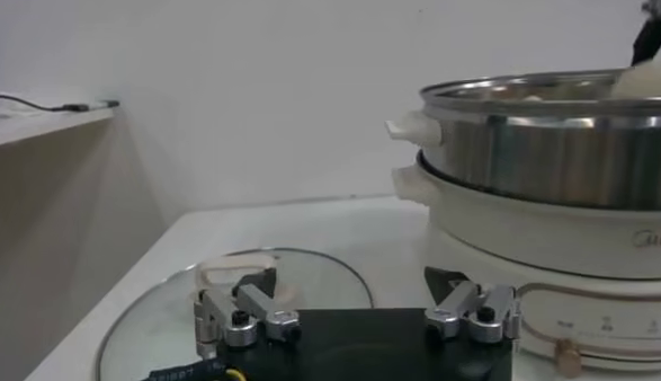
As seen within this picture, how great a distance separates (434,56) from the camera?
63.1 cm

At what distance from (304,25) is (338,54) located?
0.074 m

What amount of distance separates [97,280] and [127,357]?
51.4 centimetres

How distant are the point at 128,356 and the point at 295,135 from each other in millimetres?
432

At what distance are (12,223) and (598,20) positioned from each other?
1151mm

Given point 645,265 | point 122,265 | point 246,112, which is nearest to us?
point 645,265

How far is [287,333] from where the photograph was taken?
0.502 ft

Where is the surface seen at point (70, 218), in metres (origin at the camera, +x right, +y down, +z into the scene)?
(-0.519, 0.055, 0.734)

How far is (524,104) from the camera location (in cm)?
25.7

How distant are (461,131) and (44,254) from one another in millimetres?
853

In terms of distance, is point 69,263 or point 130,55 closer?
point 130,55

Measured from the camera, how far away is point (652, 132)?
22.4 centimetres

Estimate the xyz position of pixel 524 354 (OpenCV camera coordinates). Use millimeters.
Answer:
(169, 143, 321)

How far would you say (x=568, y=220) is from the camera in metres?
0.262

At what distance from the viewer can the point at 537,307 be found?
294 millimetres

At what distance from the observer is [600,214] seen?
246 millimetres

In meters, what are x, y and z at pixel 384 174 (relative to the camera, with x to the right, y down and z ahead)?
(0.102, -0.031, 0.701)

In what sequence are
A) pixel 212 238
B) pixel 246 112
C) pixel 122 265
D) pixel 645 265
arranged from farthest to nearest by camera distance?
1. pixel 122 265
2. pixel 246 112
3. pixel 212 238
4. pixel 645 265

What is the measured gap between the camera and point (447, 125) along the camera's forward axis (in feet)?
1.056

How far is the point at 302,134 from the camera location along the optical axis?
0.678 meters

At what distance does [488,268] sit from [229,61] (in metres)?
0.532

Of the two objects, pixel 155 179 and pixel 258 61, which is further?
pixel 155 179
